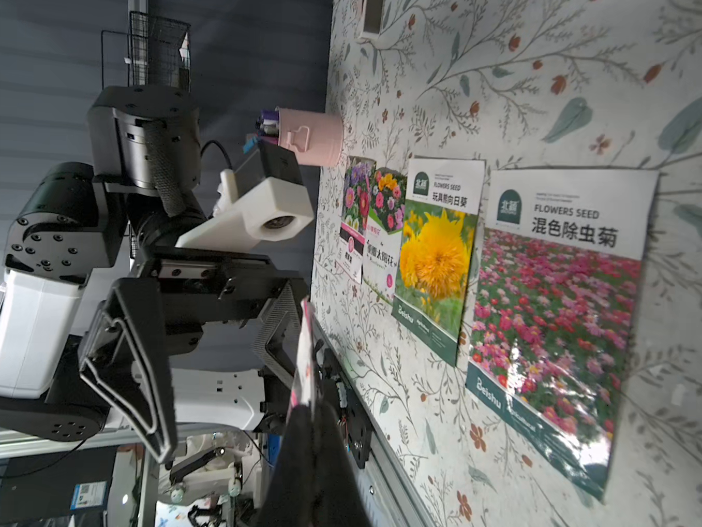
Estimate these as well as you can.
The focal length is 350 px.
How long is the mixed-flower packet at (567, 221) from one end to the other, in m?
0.168 meters
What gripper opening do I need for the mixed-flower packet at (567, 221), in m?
0.110 meters
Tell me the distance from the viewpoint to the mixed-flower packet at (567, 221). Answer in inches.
8.4 inches
